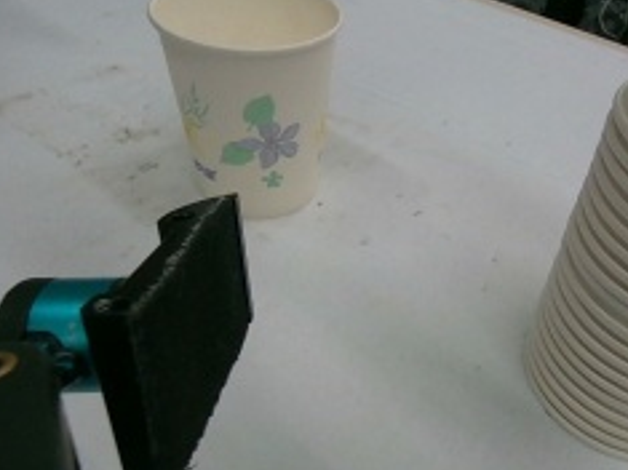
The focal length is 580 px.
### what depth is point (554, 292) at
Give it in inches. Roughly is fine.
7 inches.

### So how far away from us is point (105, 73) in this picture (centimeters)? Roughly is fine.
36 centimeters.

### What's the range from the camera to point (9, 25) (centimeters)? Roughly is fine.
40 centimeters.

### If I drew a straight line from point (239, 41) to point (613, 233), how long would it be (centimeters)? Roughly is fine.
18 centimeters.

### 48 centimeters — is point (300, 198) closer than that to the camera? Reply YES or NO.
YES.

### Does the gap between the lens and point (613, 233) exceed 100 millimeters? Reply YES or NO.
YES.

